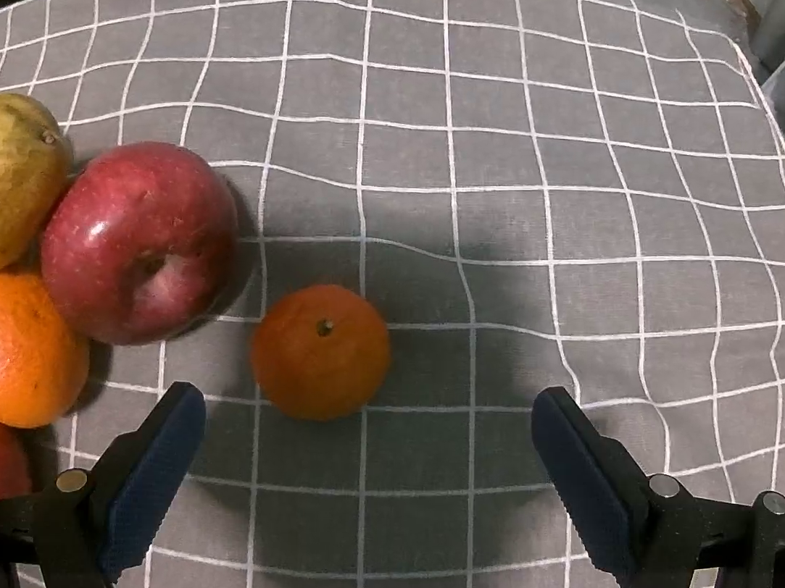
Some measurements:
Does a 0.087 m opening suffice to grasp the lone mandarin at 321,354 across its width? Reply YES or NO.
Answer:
YES
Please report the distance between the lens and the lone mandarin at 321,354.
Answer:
0.13 m
